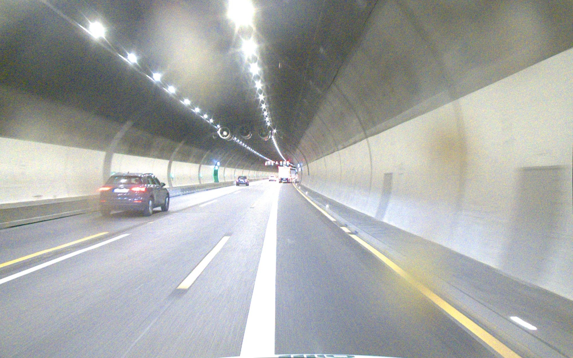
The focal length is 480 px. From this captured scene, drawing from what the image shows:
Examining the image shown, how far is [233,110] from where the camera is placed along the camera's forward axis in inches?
2032

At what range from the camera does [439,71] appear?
10354 mm

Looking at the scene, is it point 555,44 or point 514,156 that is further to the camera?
point 514,156

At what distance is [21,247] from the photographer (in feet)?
33.7

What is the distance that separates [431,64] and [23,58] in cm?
1673

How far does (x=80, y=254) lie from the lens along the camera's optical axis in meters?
9.33

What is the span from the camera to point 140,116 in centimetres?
3697

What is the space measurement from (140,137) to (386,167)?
28802 mm

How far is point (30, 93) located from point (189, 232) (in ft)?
44.3

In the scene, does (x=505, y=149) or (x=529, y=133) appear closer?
(x=529, y=133)

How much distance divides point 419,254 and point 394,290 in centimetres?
274

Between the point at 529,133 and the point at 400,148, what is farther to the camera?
the point at 400,148

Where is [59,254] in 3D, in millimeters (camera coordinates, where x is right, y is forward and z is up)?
(-4501, 9350, -1443)

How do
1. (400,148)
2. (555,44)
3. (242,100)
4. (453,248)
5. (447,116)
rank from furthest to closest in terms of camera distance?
1. (242,100)
2. (400,148)
3. (447,116)
4. (453,248)
5. (555,44)

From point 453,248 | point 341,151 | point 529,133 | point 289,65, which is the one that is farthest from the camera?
point 341,151

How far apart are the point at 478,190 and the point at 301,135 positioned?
39328 mm

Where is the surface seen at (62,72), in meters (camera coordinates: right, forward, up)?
(-10.87, 22.88, 4.67)

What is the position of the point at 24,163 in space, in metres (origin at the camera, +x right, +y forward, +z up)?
(-13.51, 24.44, 0.62)

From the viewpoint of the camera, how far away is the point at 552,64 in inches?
258

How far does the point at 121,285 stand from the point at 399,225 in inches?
369

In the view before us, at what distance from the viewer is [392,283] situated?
7.09m

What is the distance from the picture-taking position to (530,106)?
7302 millimetres

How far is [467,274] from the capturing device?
7.34 metres
